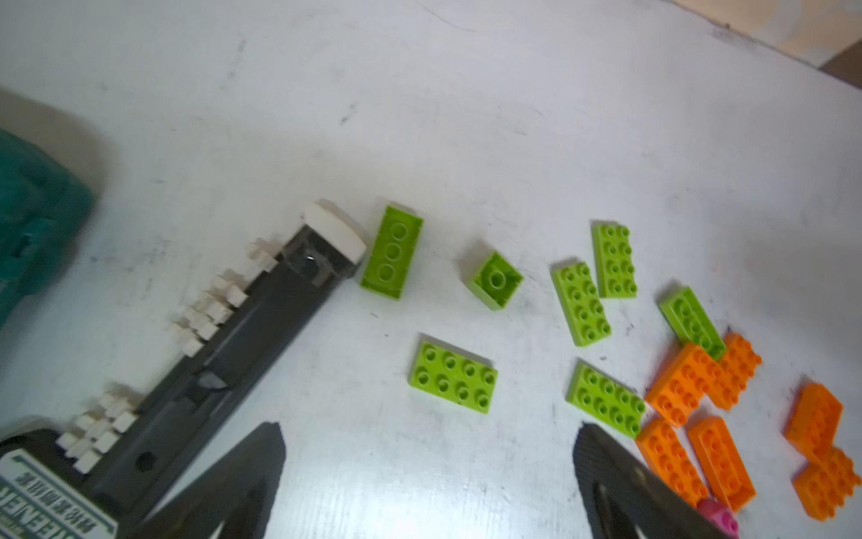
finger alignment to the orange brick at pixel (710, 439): 0.241 metres to the right; 0.149 metres down
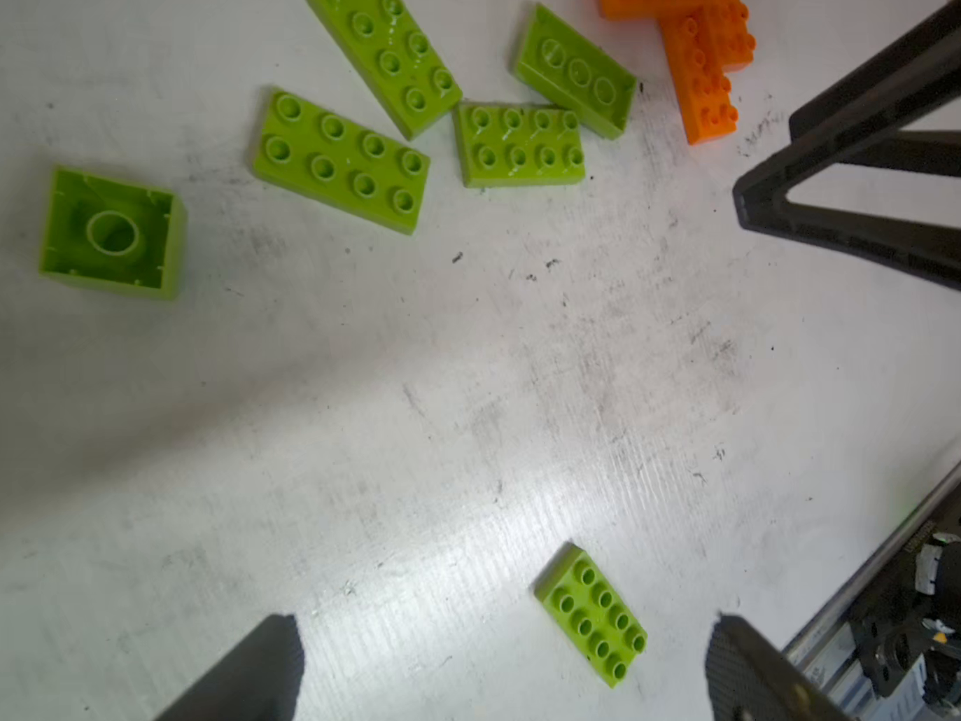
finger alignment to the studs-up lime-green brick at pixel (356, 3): 0.060 metres to the left; 0.128 metres up
